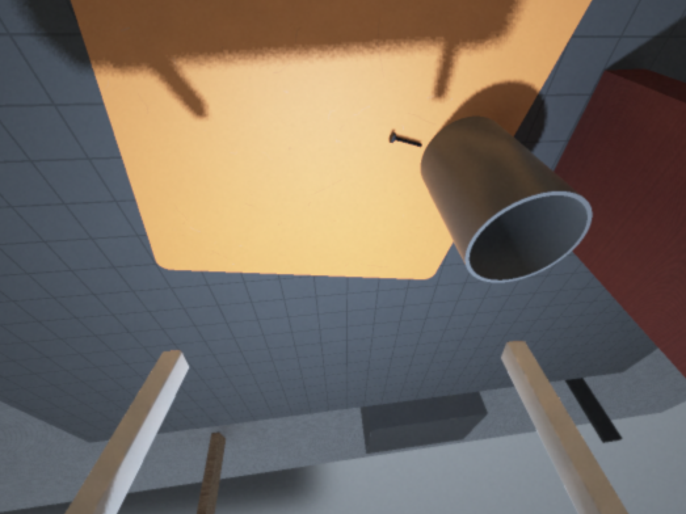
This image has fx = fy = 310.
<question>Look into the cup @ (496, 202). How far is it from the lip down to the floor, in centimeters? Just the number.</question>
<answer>8.9</answer>
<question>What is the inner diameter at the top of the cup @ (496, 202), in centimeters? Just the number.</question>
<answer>6.3</answer>
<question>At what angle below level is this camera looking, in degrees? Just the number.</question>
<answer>43</answer>
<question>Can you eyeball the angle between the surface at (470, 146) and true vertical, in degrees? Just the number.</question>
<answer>1</answer>
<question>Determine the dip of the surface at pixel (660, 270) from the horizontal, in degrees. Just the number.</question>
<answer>90</answer>
